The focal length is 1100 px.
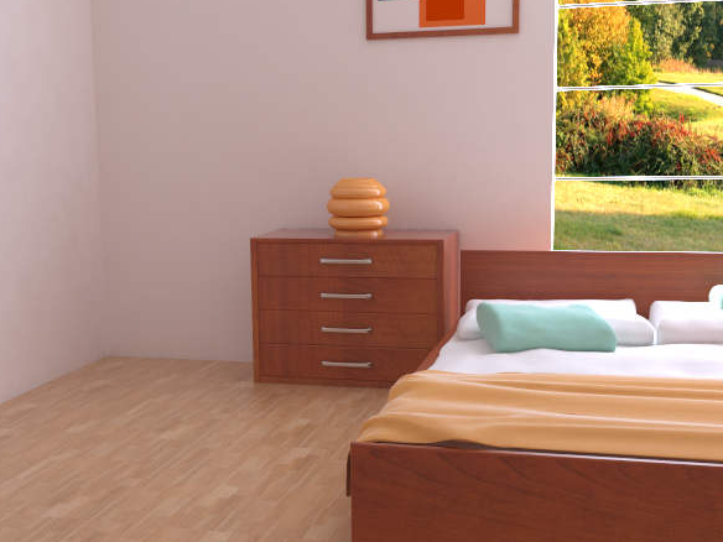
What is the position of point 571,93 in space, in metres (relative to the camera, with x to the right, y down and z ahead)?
(1.23, -1.05, 6.62)

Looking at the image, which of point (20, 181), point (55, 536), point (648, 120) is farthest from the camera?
point (648, 120)

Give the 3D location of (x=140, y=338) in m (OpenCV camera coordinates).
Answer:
(-1.06, 0.32, 5.20)

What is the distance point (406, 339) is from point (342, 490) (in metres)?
1.33

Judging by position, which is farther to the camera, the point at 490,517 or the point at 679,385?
the point at 679,385

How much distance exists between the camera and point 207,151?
5003 millimetres

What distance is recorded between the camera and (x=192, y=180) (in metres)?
5.04

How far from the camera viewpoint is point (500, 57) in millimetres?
4666

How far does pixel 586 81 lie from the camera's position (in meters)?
6.60

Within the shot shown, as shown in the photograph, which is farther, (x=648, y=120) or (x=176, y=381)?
(x=648, y=120)

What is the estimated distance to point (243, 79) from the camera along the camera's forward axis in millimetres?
4925

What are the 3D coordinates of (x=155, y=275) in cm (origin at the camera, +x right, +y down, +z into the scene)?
(-97, 2, 514)

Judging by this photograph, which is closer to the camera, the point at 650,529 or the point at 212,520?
the point at 650,529

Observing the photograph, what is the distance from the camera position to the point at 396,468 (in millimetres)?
2659

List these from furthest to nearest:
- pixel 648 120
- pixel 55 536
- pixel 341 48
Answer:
pixel 648 120, pixel 341 48, pixel 55 536

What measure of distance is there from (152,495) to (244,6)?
250 centimetres

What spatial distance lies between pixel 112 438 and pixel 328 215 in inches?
62.1

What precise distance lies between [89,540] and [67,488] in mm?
462

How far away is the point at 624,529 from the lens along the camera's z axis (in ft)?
8.38

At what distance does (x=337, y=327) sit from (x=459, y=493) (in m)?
1.97

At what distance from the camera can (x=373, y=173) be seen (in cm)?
485

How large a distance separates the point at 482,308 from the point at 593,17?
326 centimetres

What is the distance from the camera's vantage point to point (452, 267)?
183 inches
